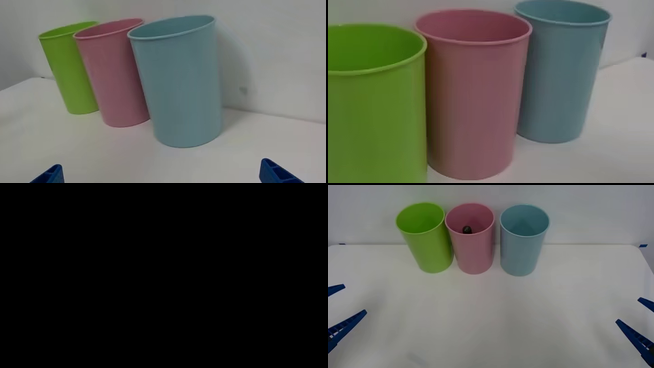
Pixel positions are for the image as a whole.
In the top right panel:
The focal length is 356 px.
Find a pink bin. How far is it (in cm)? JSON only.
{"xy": [473, 97], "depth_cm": 47.3}
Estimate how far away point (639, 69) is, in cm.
99.5
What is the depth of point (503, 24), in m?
0.557
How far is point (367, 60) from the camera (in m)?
0.487
